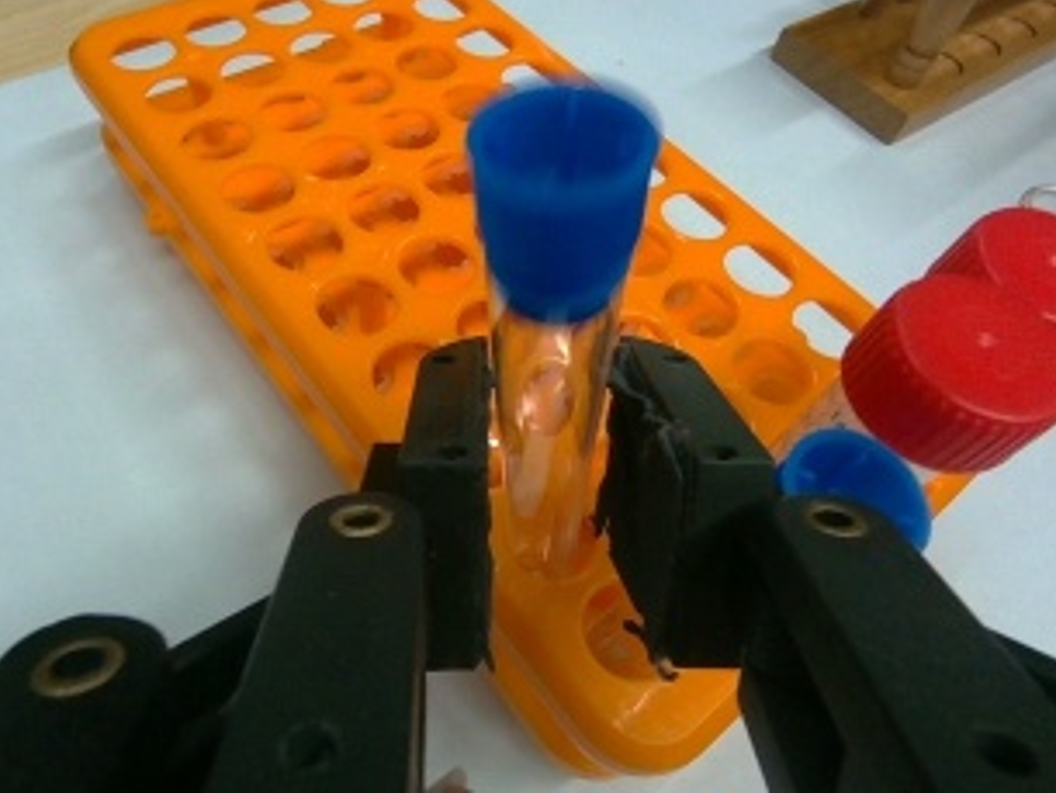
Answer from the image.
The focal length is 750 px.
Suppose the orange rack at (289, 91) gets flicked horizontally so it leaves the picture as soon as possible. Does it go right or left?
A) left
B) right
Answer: A)
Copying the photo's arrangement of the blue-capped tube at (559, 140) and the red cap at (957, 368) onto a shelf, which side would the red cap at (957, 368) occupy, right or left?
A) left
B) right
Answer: B)
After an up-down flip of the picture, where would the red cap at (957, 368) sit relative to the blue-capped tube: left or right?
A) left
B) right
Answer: B)
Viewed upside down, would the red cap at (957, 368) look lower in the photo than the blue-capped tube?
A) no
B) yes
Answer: A)
